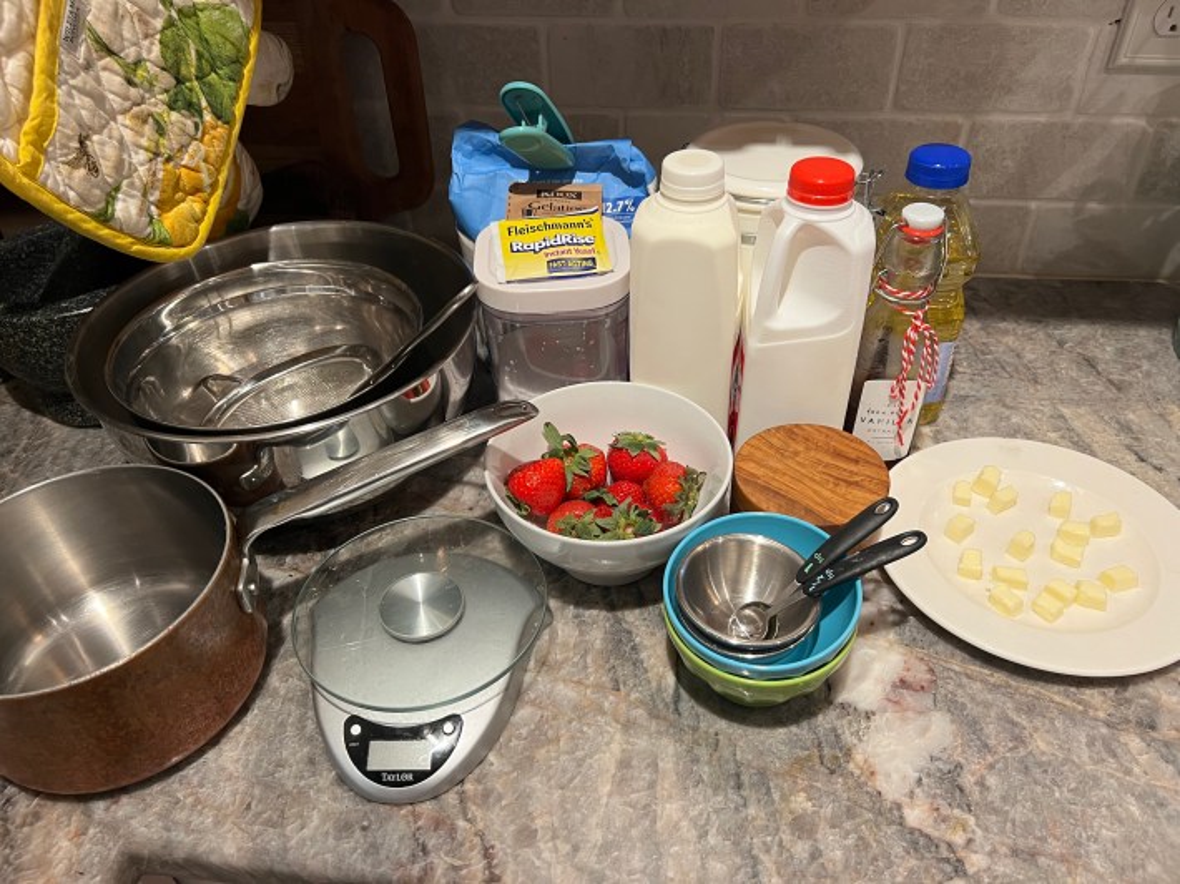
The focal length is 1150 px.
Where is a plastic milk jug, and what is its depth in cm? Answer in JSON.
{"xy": [803, 303], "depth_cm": 82.2}
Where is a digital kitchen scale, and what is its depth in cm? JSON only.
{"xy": [417, 652], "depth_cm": 77.4}
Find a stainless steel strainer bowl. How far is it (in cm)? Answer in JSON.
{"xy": [260, 343], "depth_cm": 96.9}
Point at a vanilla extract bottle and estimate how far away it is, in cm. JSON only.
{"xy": [898, 333], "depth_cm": 87.2}
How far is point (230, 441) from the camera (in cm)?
78.1
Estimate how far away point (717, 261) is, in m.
0.813
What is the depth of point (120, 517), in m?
0.825
